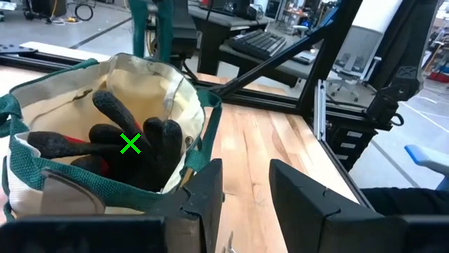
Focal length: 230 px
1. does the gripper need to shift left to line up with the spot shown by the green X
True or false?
true
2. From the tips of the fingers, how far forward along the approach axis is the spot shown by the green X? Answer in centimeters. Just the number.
7.6
